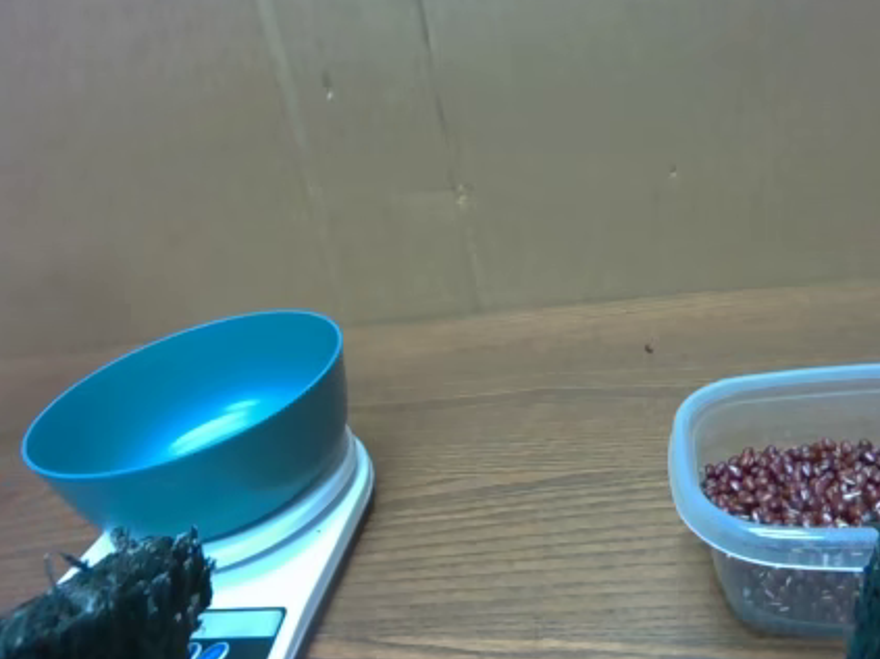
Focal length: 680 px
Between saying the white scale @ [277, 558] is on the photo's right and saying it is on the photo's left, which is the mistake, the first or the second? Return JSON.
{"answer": "the first"}
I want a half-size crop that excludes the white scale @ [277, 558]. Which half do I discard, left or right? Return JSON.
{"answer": "left"}
